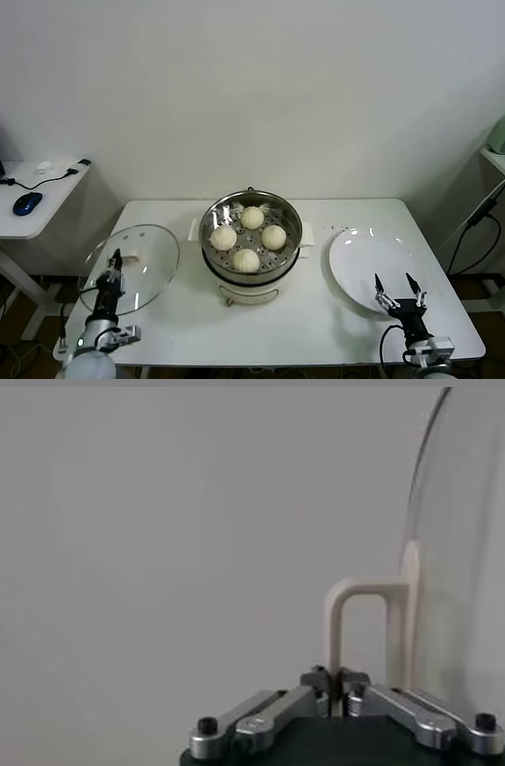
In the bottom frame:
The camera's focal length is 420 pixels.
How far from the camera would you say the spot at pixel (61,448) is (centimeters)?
Roughly 57.9 centimeters from the viewpoint.
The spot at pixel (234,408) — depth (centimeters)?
The camera is 54.4 centimeters from the spot at pixel (234,408).
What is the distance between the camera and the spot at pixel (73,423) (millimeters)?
The depth is 577 millimeters.
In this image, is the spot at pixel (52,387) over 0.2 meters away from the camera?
yes
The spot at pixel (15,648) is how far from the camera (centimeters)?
I'd estimate 59.7 centimeters.
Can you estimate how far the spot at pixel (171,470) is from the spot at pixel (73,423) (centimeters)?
Straight line: 14.4 centimeters.
